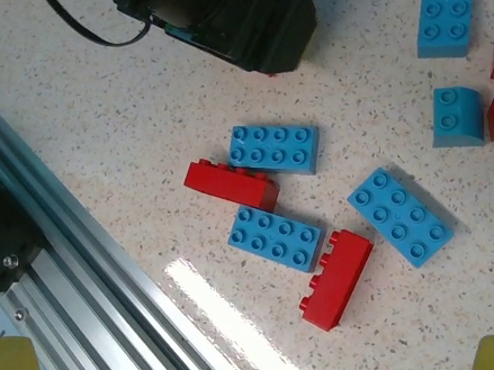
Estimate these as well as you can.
Told to pick the object farther right in the photo, which should the robot choose: the blue brick at pixel 418,234 or the red lego at pixel 332,286?
1) the blue brick 2) the red lego
Answer: 1
A gripper sweeps horizontally across the image from the left edge to the right edge. Which does it pass first, the blue brick at pixel 418,234 or the red lego at pixel 332,286?
1) the red lego 2) the blue brick
Answer: 1
